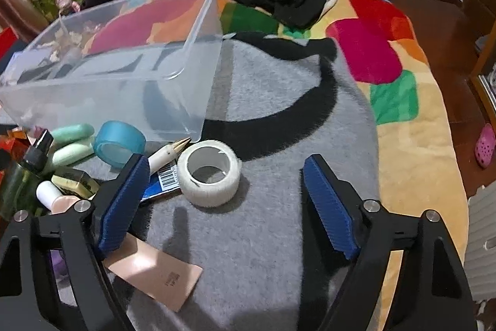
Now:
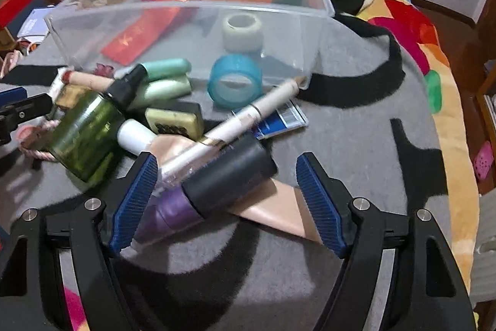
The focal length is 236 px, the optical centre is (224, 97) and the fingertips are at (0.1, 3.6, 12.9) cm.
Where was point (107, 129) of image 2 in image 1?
[28, 190]
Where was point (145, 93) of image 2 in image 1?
[53, 158]
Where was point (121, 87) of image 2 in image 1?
[35, 153]
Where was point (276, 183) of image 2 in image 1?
[140, 245]
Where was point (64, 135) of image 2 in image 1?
[1, 194]
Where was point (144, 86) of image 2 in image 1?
[53, 151]
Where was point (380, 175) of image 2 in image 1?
[270, 242]
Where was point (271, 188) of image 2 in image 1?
[134, 250]
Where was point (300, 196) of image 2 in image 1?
[161, 260]
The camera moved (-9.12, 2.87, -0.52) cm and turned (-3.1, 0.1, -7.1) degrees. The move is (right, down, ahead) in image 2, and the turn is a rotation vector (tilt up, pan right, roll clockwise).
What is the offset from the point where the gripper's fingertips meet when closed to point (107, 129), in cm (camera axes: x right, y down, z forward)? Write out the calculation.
In image 1: (28, 190)
Lens distortion: too large to triangulate
Depth ≈ 13.8 cm
Right of the camera ≈ -7.5 cm
Down from the camera ≈ 2.1 cm
Offset = (right, down, depth) - fingertips = (-7.5, 2.1, 13.8) - (0.1, 3.6, 12.9) = (-7.6, -1.5, 0.9) cm
Between the fingers? no
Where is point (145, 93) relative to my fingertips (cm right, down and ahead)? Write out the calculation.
In image 1: (53, 158)
Lens distortion: too large to triangulate
Depth ≈ 17.8 cm
Right of the camera ≈ -6.2 cm
Down from the camera ≈ -0.3 cm
Offset = (right, down, depth) - fingertips = (-6.2, -0.3, 17.8) - (0.1, 3.6, 12.9) = (-6.3, -3.9, 4.9) cm
Between the fingers? no
